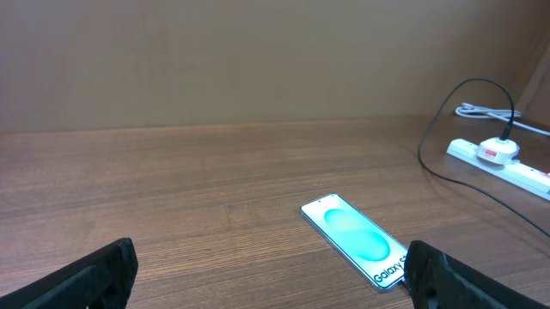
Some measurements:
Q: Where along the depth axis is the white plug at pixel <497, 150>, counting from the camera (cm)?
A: 49.9 centimetres
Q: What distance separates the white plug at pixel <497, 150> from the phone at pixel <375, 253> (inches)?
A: 14.2 inches
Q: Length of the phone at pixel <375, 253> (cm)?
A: 14.4 centimetres
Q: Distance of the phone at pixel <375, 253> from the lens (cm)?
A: 31.9 centimetres
